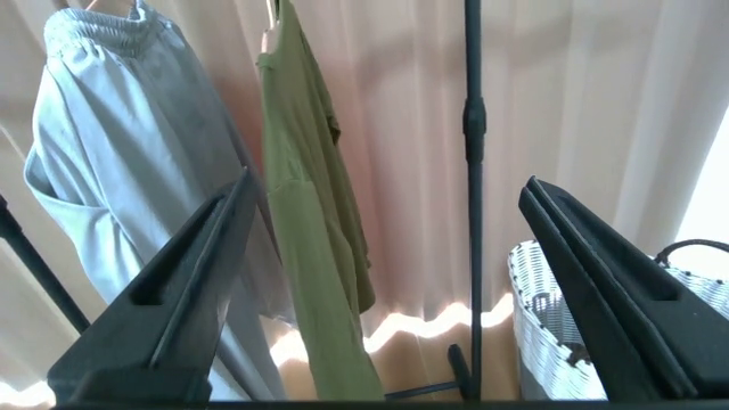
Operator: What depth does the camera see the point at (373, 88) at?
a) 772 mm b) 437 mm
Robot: a
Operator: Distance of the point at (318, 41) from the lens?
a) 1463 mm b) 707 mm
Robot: b
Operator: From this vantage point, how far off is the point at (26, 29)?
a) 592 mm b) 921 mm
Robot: a
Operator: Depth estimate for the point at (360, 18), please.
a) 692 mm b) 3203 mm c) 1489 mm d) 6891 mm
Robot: a
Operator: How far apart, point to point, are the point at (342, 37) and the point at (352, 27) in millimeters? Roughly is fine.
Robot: 25 mm
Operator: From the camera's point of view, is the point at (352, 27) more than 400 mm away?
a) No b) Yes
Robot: b
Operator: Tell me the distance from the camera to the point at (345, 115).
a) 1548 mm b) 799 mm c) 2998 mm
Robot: b
